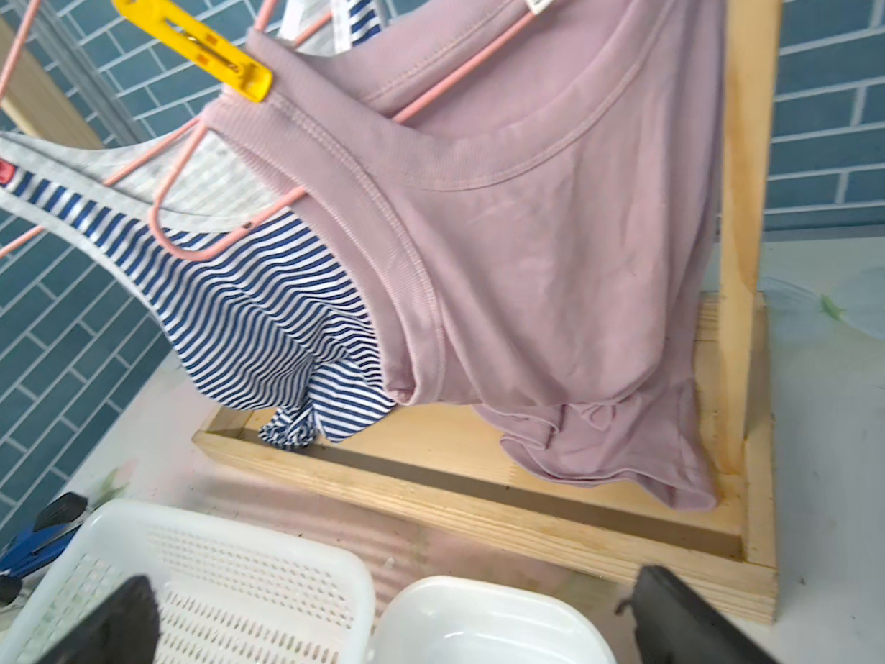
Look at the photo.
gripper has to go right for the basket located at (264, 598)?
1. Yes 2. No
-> 2
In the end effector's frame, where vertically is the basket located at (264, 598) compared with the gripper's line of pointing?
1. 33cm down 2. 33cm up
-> 1
